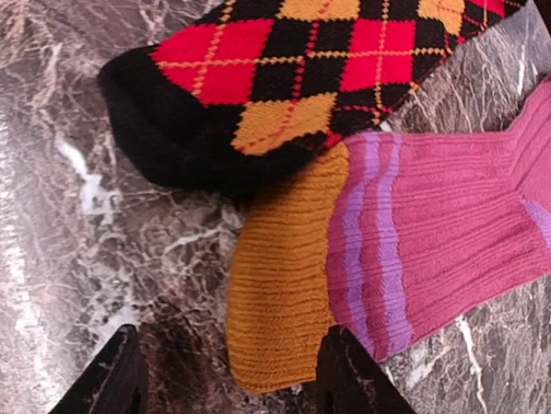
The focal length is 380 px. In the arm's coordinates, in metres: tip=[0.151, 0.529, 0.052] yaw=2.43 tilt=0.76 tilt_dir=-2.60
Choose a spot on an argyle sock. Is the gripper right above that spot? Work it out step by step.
Argyle sock: at (303, 59)
Going straight down, the gripper lands at: (200, 322)
Offset right in the picture ~ 0.037 m
Offset up in the picture ~ 0.092 m
Picture right, in the arm's axes = (cos(yaw), sin(yaw)) = (cos(2.43), sin(2.43)) = (-0.757, 0.653)
Picture up, in the arm's axes = (-sin(yaw), cos(yaw)) = (-0.653, -0.757)
Move = offset right * picture right + offset up * picture up = 0.037 * (-0.757, 0.653) + 0.092 * (-0.653, -0.757) = (-0.088, -0.045) m
Goal = tip + move = (0.151, 0.529) + (-0.088, -0.045) = (0.063, 0.484) m
Distance to move = sqrt((-0.088)**2 + (-0.045)**2) = 0.099 m
Lined up (within 0.02 m)? 0.099 >= 0.02, so no
